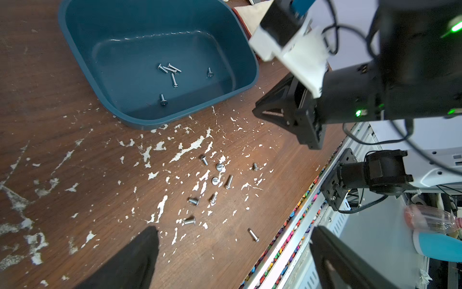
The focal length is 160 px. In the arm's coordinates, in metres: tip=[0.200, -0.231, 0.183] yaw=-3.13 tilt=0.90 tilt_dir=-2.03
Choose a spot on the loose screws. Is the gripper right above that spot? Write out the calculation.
Loose screws: pixel (217, 180)
Going straight down, the gripper lands at: (175, 211)
Gap right in the image ≈ 0.063 m
Gap up in the image ≈ 0.044 m
Image right, in the arm's axes = (cos(yaw), sin(yaw)) = (cos(-3.13), sin(-3.13)) = (-1.000, -0.012)
Image up, in the arm's axes = (-sin(yaw), cos(yaw)) = (0.012, -1.000)
Move = gap right · image right + gap up · image up = 0.063 · (-1.000, -0.012) + 0.044 · (0.012, -1.000) = (-0.062, -0.045) m
Target = tip + move = (0.200, -0.231) + (-0.062, -0.045) = (0.138, -0.276) m
Length of the move = √((-0.062)² + (-0.045)²) = 0.077 m
Lined up (within 0.02 m)? 0.077 ≥ 0.02, so no
